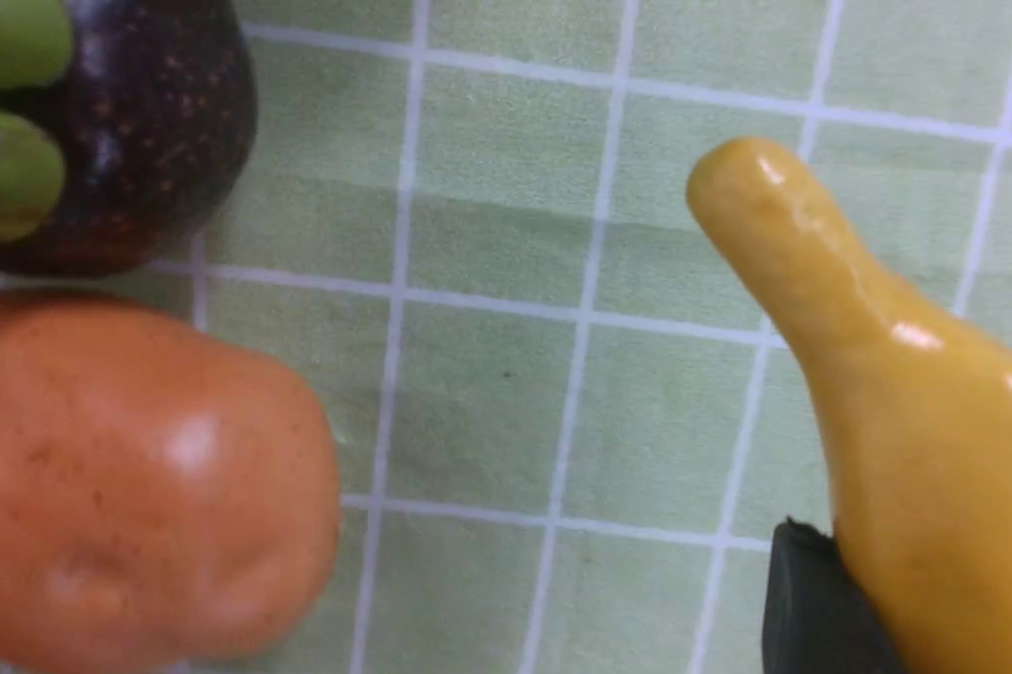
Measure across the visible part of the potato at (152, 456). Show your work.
Real span: about 6.2 cm
Opposite edges: (152, 309), (152, 671)
Span in pixels = 671 - 309 = 362 px
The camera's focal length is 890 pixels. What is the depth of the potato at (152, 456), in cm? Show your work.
Distance from the camera = focal length * real span / span in pixels = 890 * 6.2 / 362 = 15.2 cm
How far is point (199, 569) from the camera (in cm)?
14.5
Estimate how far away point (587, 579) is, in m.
0.207
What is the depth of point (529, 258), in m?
0.191
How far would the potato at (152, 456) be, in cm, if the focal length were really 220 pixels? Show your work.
Distance from the camera = focal length * real span / span in pixels = 220 * 6.2 / 362 = 3.8 cm
